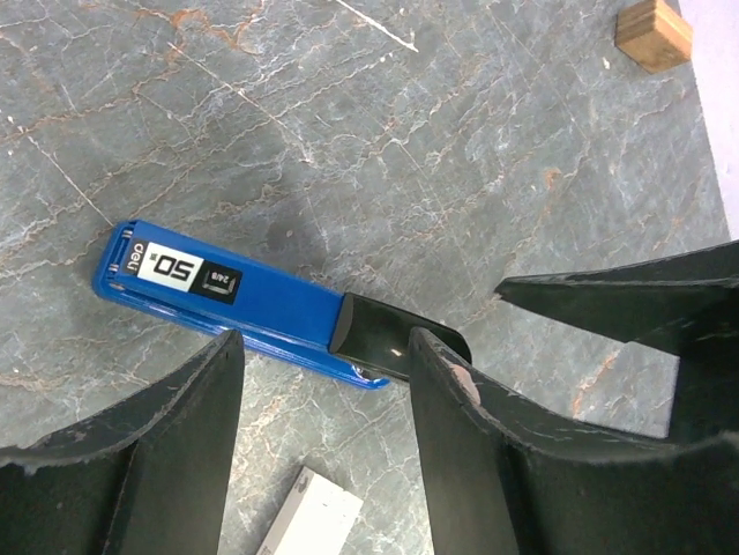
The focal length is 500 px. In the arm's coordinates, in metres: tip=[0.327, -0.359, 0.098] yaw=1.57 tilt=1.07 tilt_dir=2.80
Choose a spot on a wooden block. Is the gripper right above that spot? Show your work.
Wooden block: pixel (655, 34)
Spot straight below the gripper: (268, 338)
Error right in the picture ≈ 0.323 m
Error up in the picture ≈ 0.223 m
Picture right, in the arm's axes = (cos(yaw), sin(yaw)) = (cos(1.57), sin(1.57)) = (0.001, 1.000)
Picture up, in the arm's axes = (-sin(yaw), cos(yaw)) = (-1.000, 0.001)
Move = error right * picture right + error up * picture up = 0.323 * (0.001, 1.000) + 0.223 * (-1.000, 0.001) = (-0.223, 0.323) m
New position = tip + move = (0.327, -0.359) + (-0.223, 0.323) = (0.104, -0.036) m
Length of the move = sqrt((-0.223)^2 + 0.323^2) = 0.393 m
Lined up (within 0.02 m)? 0.393 >= 0.02, so no
